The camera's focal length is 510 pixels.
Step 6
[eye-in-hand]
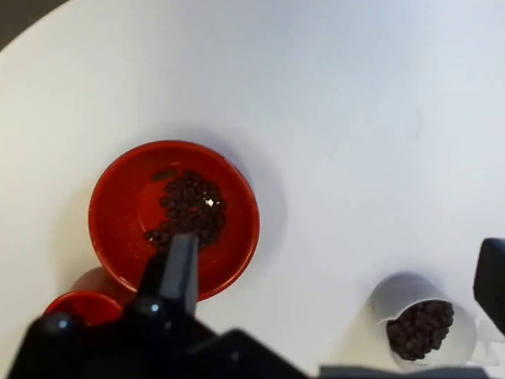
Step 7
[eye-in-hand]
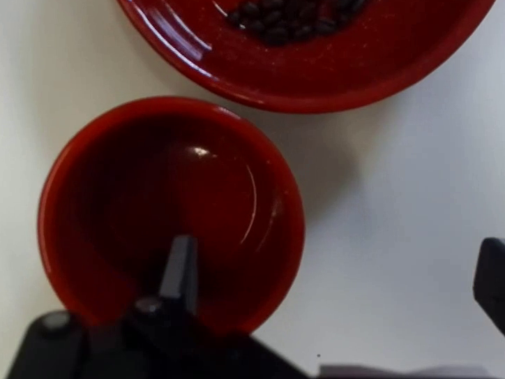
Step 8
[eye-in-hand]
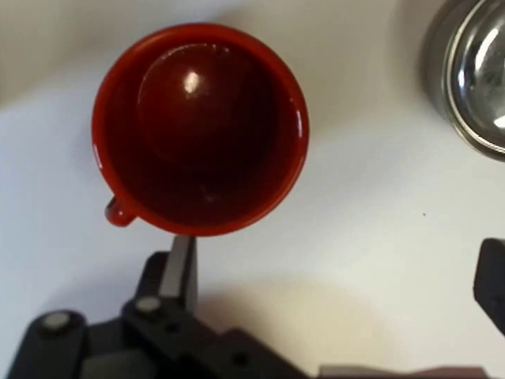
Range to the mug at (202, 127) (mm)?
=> About 299 millimeters from the camera.
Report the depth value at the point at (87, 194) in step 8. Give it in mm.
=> Looks like 308 millimeters.
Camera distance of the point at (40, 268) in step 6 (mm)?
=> The depth is 565 millimeters.
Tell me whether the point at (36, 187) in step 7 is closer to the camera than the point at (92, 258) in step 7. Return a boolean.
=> False
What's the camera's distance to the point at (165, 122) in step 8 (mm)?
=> 296 millimeters or so.
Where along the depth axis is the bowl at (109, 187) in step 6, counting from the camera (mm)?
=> The depth is 496 millimeters.
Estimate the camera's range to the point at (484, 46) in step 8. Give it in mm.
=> I'd estimate 259 millimeters.
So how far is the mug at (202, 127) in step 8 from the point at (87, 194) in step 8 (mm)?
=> Around 81 millimeters.
